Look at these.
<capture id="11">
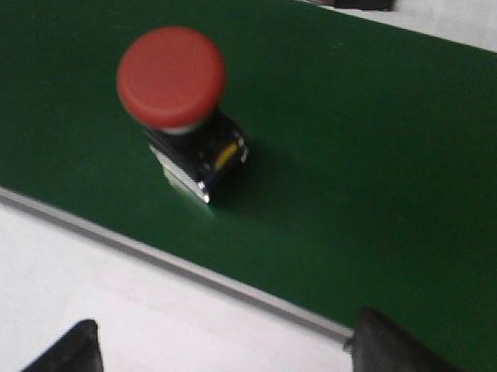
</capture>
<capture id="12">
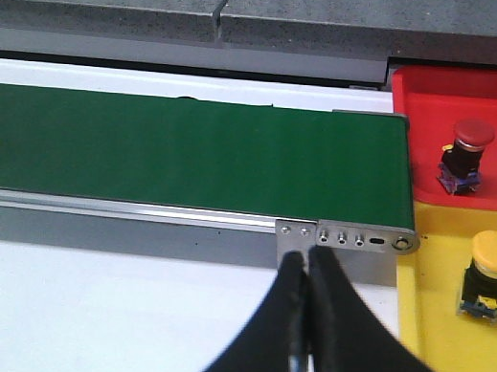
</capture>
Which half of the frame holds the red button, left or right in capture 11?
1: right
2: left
2
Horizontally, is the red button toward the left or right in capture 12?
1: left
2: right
2
